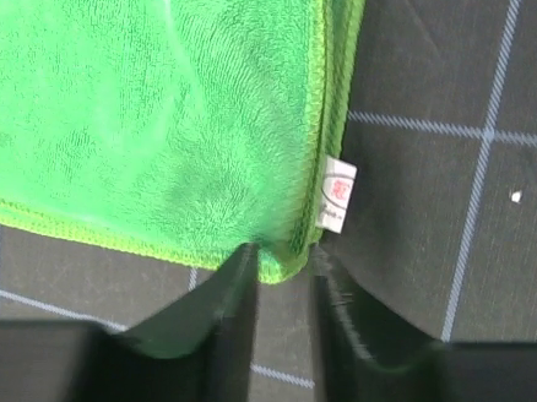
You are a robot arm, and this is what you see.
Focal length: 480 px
What's the approach-axis offset to the small white tag from the fingertips? Roughly is fine.

Around 4 cm

Is the gripper lined up with the small white tag to within 4 cm? (Y/N)

Y

How far must the arm move sideways so the gripper is aligned with the lime-green towel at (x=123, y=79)? Roughly is fine.

Left by 6 cm

Teleop check — nudging the hand 3 cm forward, would it still be short of the lime-green towel? (Y/N)

Y

